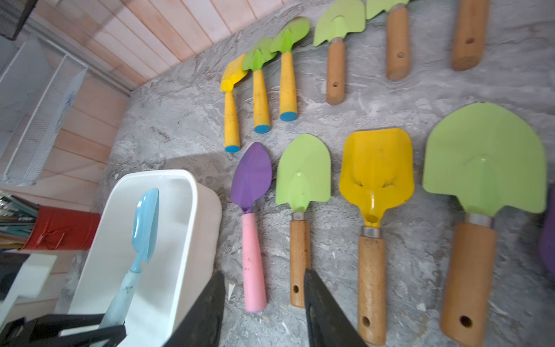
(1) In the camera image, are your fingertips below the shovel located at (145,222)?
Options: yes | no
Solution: yes
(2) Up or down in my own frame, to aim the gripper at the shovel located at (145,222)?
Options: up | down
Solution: down
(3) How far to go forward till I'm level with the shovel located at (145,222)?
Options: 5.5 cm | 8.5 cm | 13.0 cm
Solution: 13.0 cm
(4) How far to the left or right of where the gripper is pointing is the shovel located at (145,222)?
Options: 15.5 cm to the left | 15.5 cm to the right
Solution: 15.5 cm to the left
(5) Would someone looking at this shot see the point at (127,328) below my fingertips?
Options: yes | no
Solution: yes
